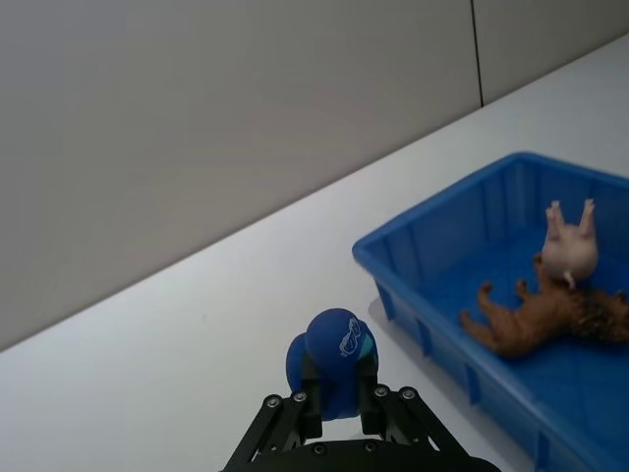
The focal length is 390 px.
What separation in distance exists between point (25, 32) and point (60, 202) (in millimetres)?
162

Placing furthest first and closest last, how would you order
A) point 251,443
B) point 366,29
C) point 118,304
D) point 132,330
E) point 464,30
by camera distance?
1. point 464,30
2. point 366,29
3. point 118,304
4. point 132,330
5. point 251,443

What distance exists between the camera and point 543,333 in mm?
237

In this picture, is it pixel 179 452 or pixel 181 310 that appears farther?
pixel 181 310

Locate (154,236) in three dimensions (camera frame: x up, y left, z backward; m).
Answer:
(-0.008, 0.196, -0.469)

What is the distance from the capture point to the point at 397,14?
49.2 cm

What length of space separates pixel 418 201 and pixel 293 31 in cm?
24.5

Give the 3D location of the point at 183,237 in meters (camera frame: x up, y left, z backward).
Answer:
(-0.009, 0.166, -0.484)

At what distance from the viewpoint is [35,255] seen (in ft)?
1.386

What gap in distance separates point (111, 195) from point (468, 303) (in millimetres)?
384

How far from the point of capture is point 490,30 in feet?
1.809

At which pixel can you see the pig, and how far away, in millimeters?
[569,251], 236 millimeters

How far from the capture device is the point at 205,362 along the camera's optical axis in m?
0.328

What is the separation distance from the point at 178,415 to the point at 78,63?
0.340 meters

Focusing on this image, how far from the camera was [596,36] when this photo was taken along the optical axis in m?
0.629

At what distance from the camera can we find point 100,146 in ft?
1.343

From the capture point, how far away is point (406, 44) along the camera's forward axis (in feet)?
1.682

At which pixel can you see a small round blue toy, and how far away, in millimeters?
(333, 354), 162 millimeters

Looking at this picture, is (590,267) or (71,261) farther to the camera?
(71,261)
